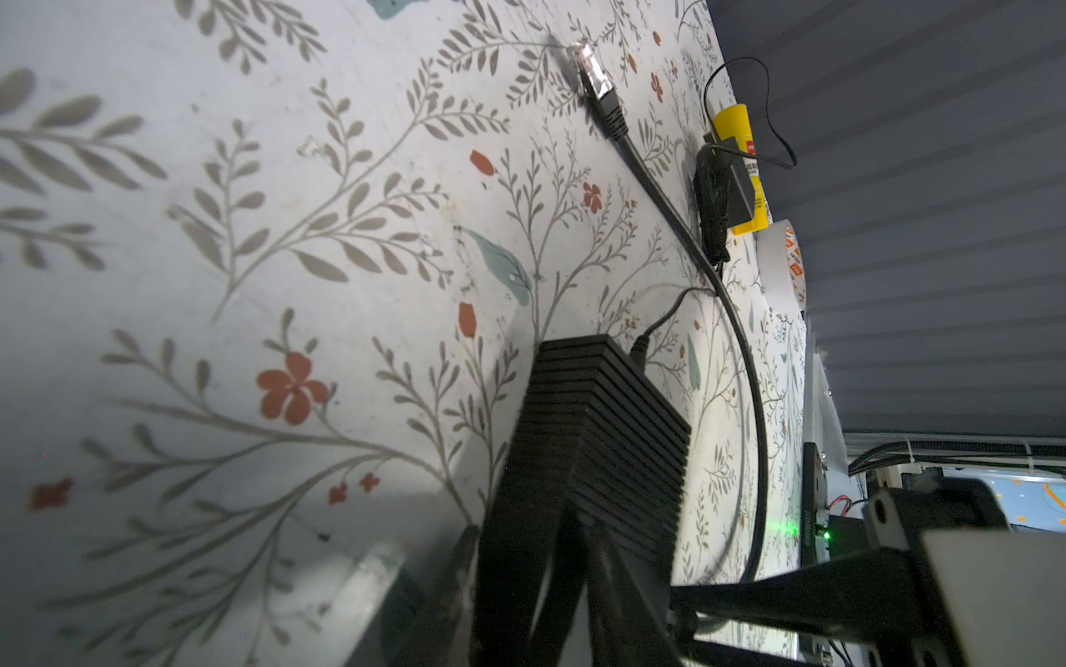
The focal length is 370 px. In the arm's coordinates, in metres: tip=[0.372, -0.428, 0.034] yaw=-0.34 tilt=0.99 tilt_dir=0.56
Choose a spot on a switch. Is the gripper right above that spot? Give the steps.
Switch: pixel (604, 417)
Going straight down, the gripper lands at: (529, 550)
Offset right in the image ≈ 0.025 m
Offset up in the image ≈ 0.031 m
Image right, in the arm's axes = (cos(yaw), sin(yaw)) = (cos(-0.34), sin(-0.34)) = (0.943, -0.333)
Image up, in the arm's axes = (-sin(yaw), cos(yaw)) = (0.333, 0.943)
Move = offset right × image right + offset up × image up = 0.025 × (0.943, -0.333) + 0.031 × (0.333, 0.943) = (0.034, 0.021) m
Target = tip + move = (0.372, -0.428) + (0.034, 0.021) = (0.406, -0.407) m
Distance to move = √(0.034² + 0.021²) = 0.040 m
Lined up (within 0.02 m)? 0.040 ≥ 0.02, so no
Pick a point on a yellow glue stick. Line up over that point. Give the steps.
Yellow glue stick: pixel (732, 123)
Going straight down, the gripper lands at: (529, 550)
Offset right in the image ≈ 0.212 m
Offset up in the image ≈ 0.245 m
Image right, in the arm's axes = (cos(yaw), sin(yaw)) = (cos(-0.34), sin(-0.34)) = (0.943, -0.333)
Image up, in the arm's axes = (-sin(yaw), cos(yaw)) = (0.333, 0.943)
Move = offset right × image right + offset up × image up = 0.212 × (0.943, -0.333) + 0.245 × (0.333, 0.943) = (0.282, 0.160) m
Target = tip + move = (0.372, -0.428) + (0.282, 0.160) = (0.654, -0.268) m
Distance to move = √(0.282² + 0.160²) = 0.324 m
Lined up before moving (within 0.02 m)? 0.324 ≥ 0.02, so no
